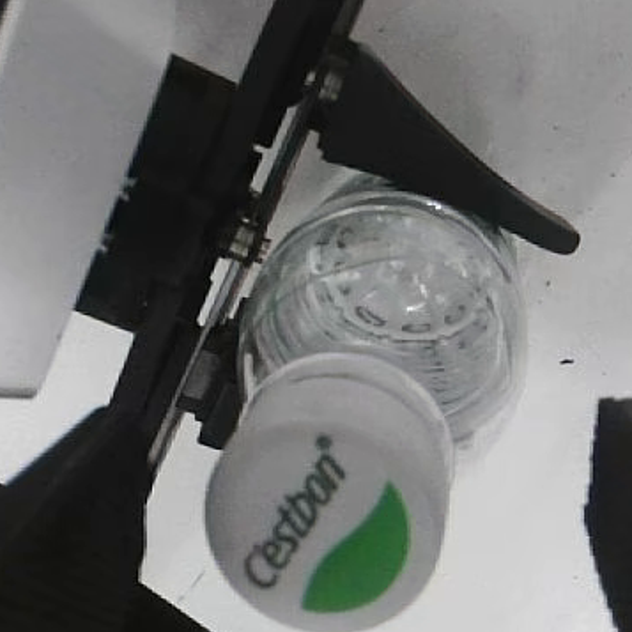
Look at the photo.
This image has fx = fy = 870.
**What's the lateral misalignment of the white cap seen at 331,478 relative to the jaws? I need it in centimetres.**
0.5 left

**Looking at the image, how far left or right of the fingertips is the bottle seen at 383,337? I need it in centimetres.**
0.4 right

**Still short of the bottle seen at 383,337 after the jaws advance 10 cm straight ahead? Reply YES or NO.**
NO

